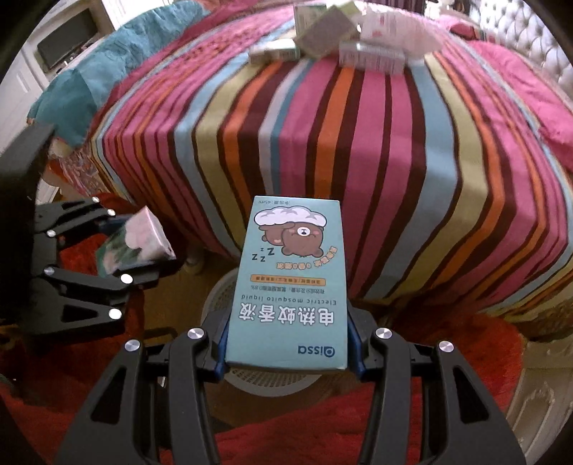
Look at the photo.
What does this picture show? A black gripper holds a teal box with a cartoon sheep in front of a bed with a colorful striped cover, while another gripper at the left holds a small package.
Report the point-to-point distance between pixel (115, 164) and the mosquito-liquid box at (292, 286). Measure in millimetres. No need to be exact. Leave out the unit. 415
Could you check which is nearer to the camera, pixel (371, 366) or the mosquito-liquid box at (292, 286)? pixel (371, 366)
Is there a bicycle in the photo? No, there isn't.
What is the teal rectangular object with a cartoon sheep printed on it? A mosquito-repellent liquid box
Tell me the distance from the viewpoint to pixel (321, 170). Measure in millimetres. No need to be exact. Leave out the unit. 186
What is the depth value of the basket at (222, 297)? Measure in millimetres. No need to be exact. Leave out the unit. 407
